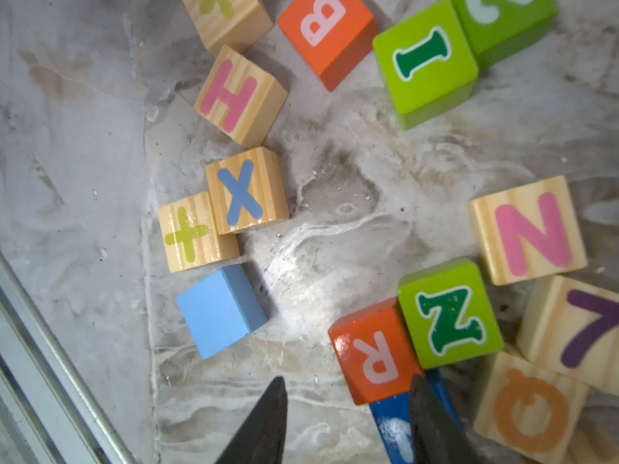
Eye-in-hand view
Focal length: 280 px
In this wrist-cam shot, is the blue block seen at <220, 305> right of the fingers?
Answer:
Nope
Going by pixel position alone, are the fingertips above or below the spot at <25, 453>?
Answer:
Above
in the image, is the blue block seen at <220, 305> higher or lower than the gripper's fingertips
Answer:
Higher
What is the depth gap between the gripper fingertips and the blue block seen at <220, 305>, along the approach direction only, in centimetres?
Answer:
3 centimetres
